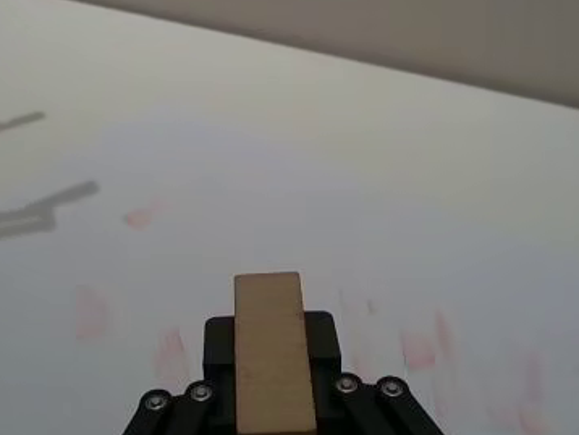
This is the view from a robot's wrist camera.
Prompt: distance between the point at column 270, row 188 and the point at column 270, row 369? Use inches.
Response: Roughly 7.1 inches

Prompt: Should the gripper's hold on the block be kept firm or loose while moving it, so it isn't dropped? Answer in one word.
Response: Firm

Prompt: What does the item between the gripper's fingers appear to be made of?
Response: Wood or a wood-like material

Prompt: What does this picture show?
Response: A black robotic gripper holds a tan rectangular block over a white surface marked with faint reddish smudges.

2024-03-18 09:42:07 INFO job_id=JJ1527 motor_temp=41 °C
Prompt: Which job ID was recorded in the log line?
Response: JJ1527

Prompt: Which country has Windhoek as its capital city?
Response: Windhoek is the capital of Namibia.

